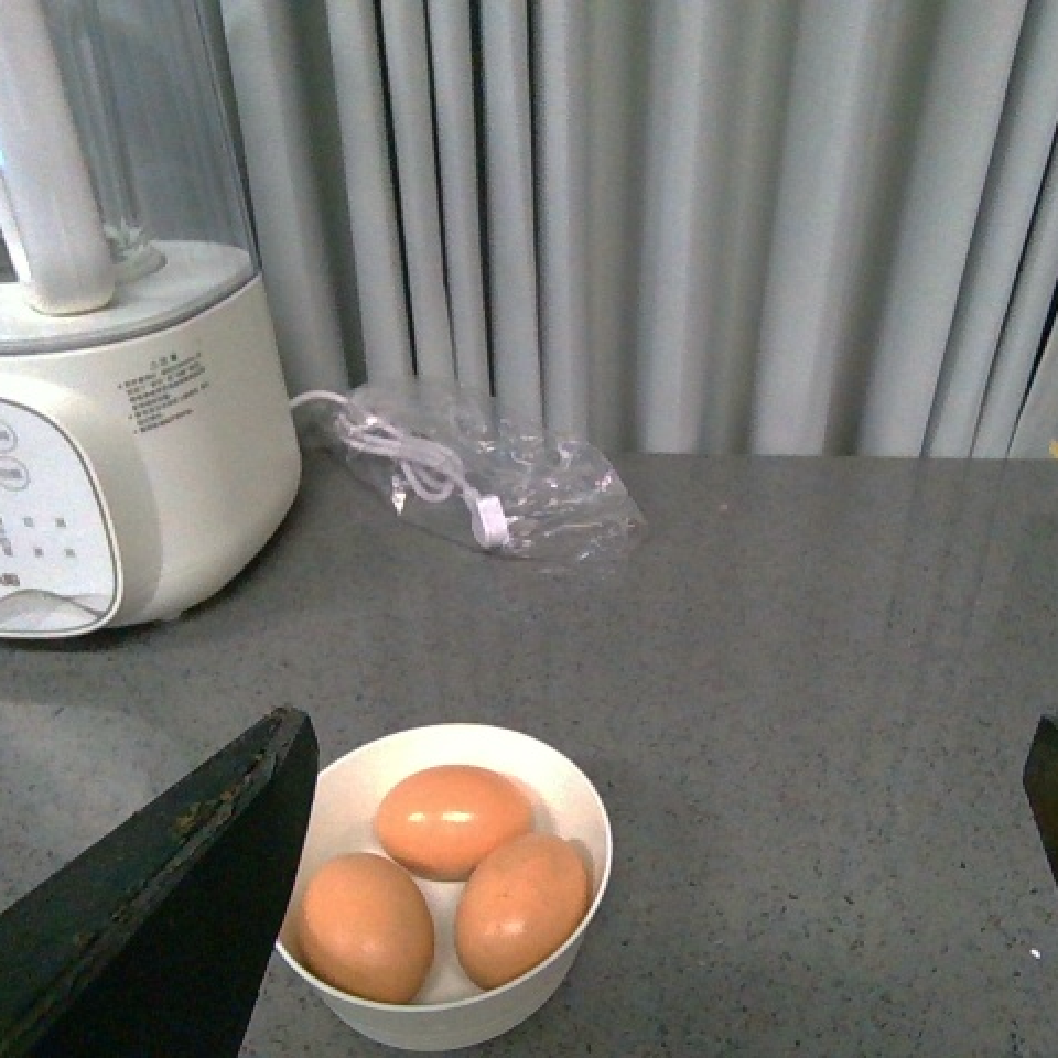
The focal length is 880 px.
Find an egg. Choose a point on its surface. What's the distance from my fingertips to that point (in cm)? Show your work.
Where the fingertips would meet: at (654, 736), depth: about 10.0 cm
Egg: at (366, 920), depth: about 28.2 cm
Ahead = object depth - fingertip depth = 28.2 - 10.0 = 18.2 cm
Right of the fingertips: about -7.9 cm
Down from the fingertips: about 10.1 cm
Total distance = sqrt(ahead^2 + right^2 + down^2) = sqrt(18.2^2 + (-7.9)^2 + 10.1^2) = 22.3 cm
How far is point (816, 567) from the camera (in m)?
0.544
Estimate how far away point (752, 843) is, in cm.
35.9
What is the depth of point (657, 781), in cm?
38.7
